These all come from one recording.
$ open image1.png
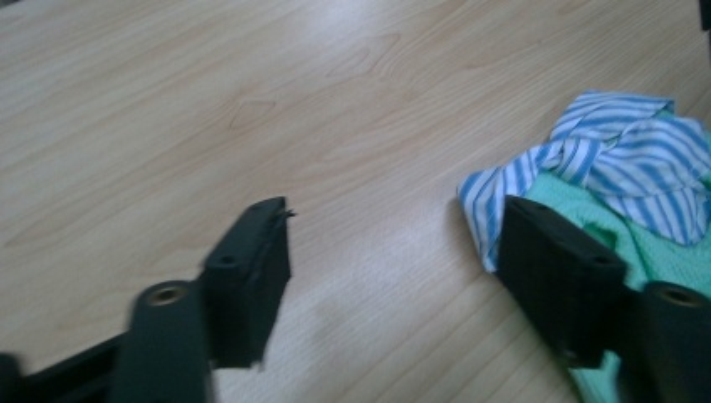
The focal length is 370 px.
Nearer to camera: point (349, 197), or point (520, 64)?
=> point (349, 197)
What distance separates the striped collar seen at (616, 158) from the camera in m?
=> 0.178
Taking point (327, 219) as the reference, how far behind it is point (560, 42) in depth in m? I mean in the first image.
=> 0.054
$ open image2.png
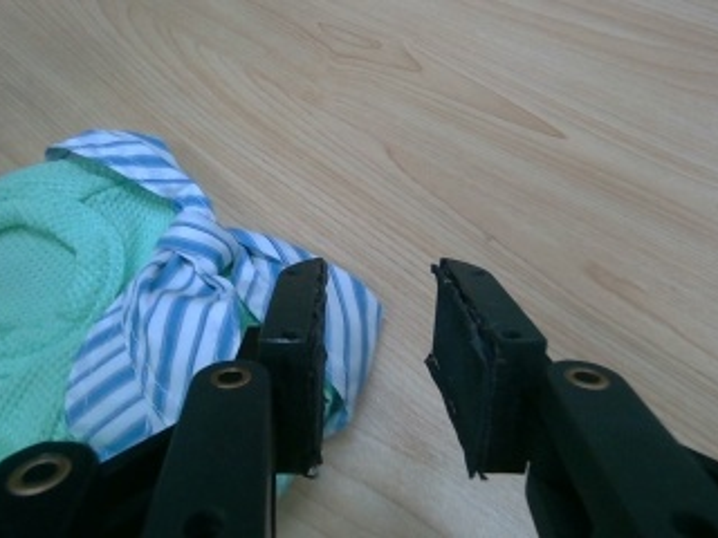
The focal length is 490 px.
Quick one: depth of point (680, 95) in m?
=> 0.217
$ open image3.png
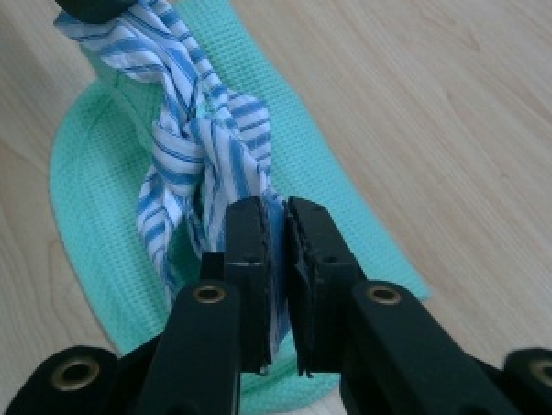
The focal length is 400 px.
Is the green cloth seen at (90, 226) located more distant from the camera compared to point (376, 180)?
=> No
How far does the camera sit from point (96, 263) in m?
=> 0.154
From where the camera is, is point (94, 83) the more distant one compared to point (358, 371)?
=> Yes
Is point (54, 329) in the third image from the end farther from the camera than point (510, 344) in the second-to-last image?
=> Yes
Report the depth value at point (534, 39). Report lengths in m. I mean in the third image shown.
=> 0.290
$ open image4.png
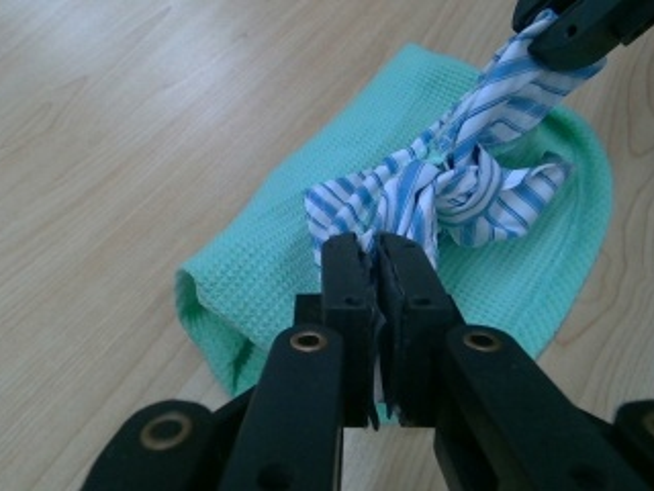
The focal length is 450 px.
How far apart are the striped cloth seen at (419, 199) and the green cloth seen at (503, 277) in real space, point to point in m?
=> 0.067
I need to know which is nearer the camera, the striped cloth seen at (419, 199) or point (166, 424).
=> point (166, 424)
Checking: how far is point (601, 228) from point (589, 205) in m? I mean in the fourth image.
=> 0.011
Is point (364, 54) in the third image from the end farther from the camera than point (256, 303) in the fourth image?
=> Yes
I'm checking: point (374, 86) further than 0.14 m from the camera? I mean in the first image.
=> Yes
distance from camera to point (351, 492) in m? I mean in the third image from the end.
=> 0.141
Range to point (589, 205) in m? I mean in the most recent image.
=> 0.182
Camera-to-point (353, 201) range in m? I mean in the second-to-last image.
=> 0.194
